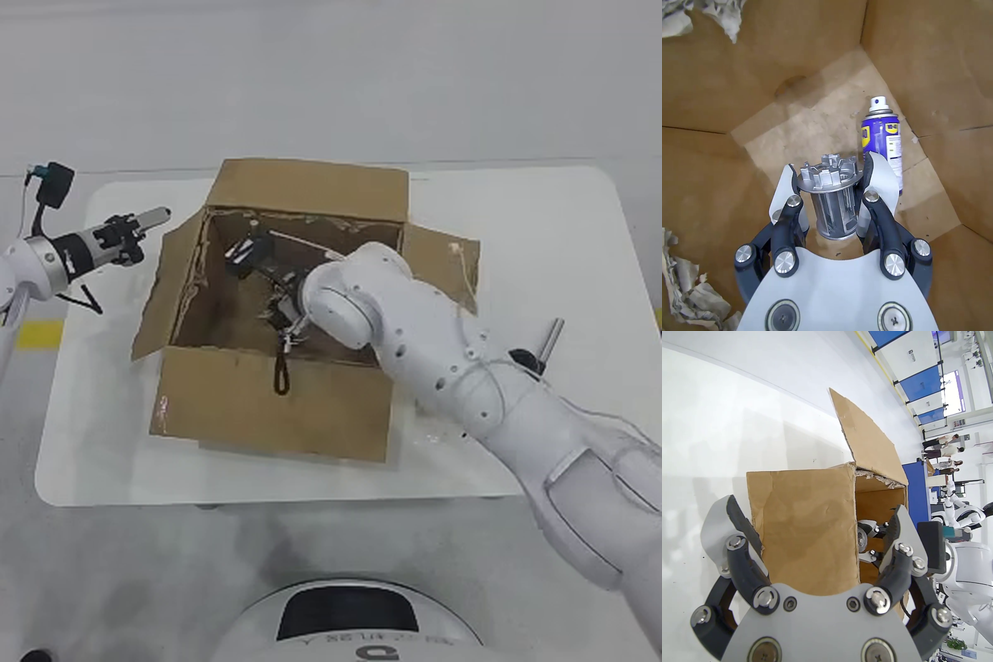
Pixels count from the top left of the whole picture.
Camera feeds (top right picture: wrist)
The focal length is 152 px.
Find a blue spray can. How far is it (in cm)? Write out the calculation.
Location: (885, 137)
Endpoints: (862, 146), (901, 144)
Size in the image = √((901 - 862)² + (146 - 144)²) = 39 px
Physical size ≈ 4.5 cm
Depth = focal length × physical size / size in the image = 152 × 4.5 / 39 = 17.5 cm
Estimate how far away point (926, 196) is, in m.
0.213
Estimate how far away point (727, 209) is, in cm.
14.0
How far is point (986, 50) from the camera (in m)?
0.073
